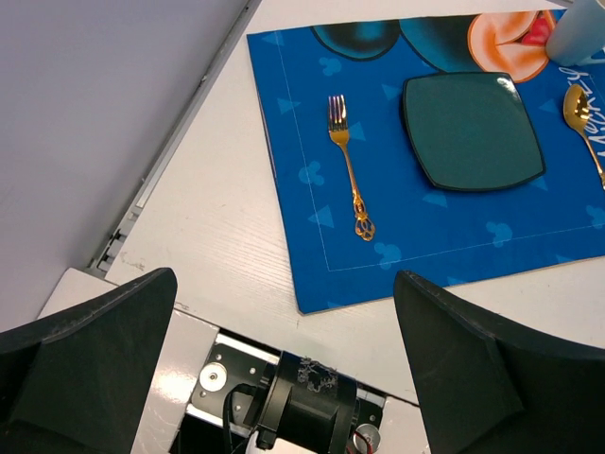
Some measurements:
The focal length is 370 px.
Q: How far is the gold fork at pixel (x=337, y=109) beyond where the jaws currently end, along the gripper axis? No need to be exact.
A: 37 centimetres more.
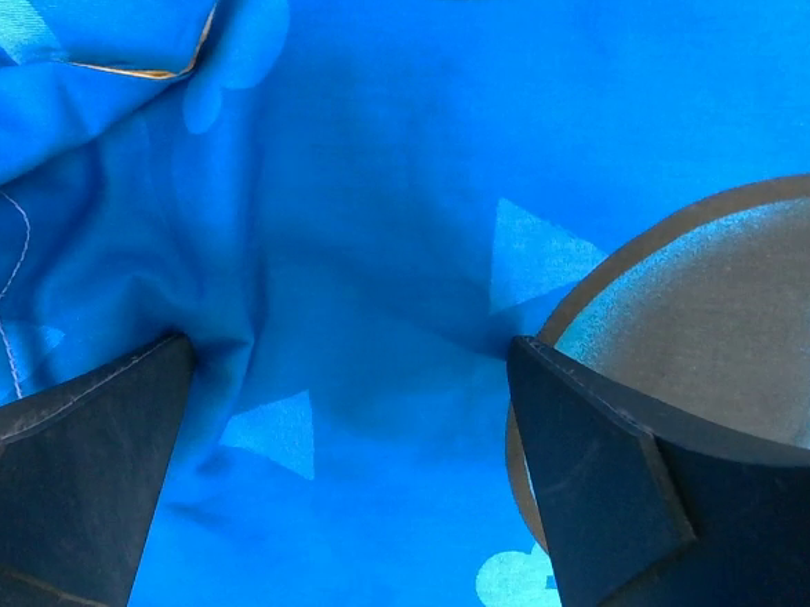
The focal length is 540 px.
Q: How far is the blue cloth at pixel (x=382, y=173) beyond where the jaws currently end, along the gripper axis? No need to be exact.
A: 2 centimetres more.
